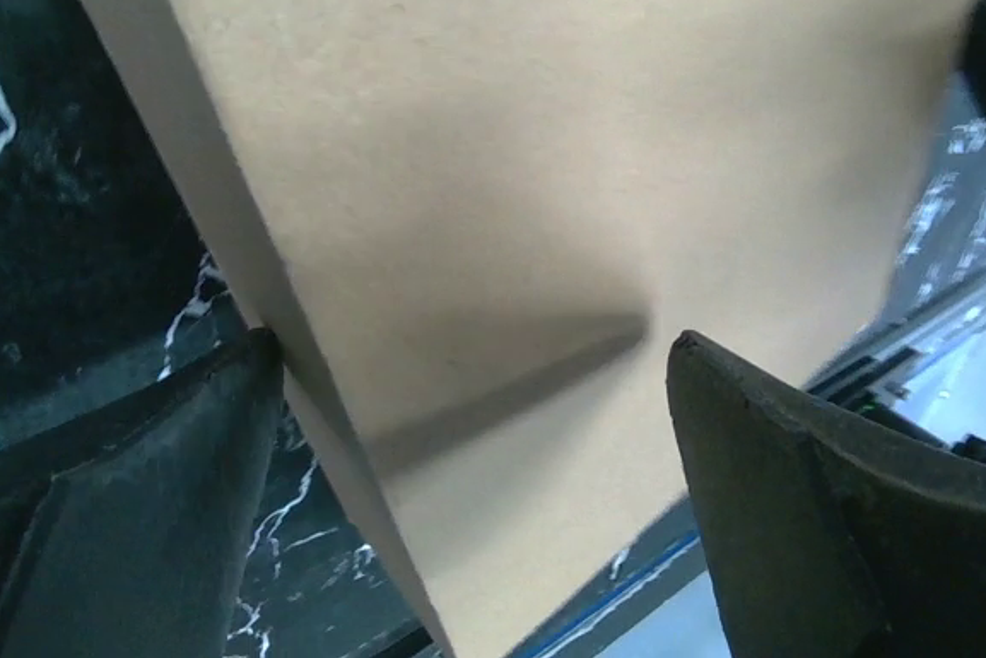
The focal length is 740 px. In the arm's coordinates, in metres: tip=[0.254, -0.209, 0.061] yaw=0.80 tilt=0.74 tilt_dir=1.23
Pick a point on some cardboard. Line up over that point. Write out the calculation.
Cardboard: at (532, 74)
Going straight down, the gripper lands at: (474, 344)
Gap right in the picture ≈ -0.001 m
Gap up in the picture ≈ 0.060 m
Picture right, in the arm's axes = (cos(yaw), sin(yaw)) = (cos(0.80), sin(0.80)) = (0.697, 0.717)
Picture up, in the arm's axes = (-sin(yaw), cos(yaw)) = (-0.717, 0.697)
Move = gap right · picture right + gap up · picture up = -0.001 · (0.697, 0.717) + 0.060 · (-0.717, 0.697) = (-0.044, 0.041) m
Target = tip + move = (0.254, -0.209) + (-0.044, 0.041) = (0.210, -0.168) m
Length of the move = √((-0.044)² + 0.041²) = 0.060 m
Lined up already (within 0.02 m)? 0.060 ≥ 0.02, so no
